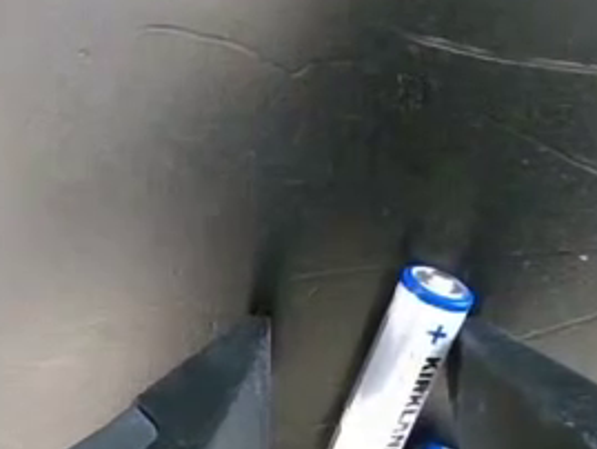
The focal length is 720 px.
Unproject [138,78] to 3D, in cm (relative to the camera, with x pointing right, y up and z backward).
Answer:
(-2.1, 1.9, -9.5)

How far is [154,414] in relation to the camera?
0.238ft

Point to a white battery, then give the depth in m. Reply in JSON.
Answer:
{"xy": [389, 396], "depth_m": 0.105}

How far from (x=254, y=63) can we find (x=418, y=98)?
0.071 ft

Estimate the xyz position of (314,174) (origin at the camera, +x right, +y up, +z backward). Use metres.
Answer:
(0.002, 0.007, -0.098)

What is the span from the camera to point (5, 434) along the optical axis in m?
0.12

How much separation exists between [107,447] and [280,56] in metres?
0.05

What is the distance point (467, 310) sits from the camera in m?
0.10

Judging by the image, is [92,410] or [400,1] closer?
[400,1]

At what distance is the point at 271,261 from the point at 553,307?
4.1 cm

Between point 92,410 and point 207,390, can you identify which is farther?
point 92,410

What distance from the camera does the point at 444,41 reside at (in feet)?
0.29

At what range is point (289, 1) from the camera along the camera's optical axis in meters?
0.09

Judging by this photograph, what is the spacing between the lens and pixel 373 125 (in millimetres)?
95

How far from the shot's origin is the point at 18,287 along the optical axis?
10.9 centimetres

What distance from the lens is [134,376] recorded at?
0.376 ft
